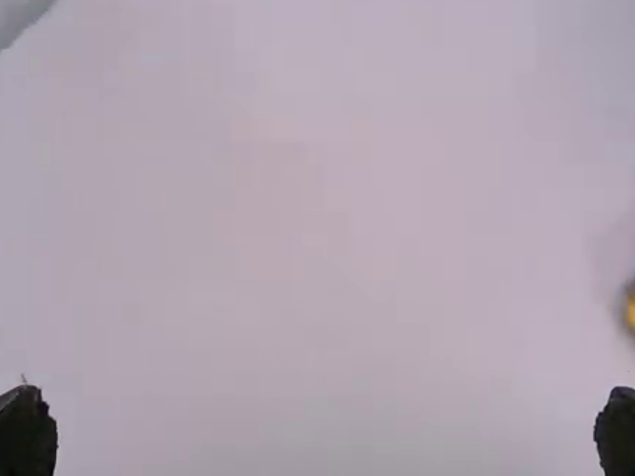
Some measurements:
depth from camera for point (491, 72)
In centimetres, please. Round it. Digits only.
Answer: 30
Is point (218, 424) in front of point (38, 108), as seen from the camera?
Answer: Yes
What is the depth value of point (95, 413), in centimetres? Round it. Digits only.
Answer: 30
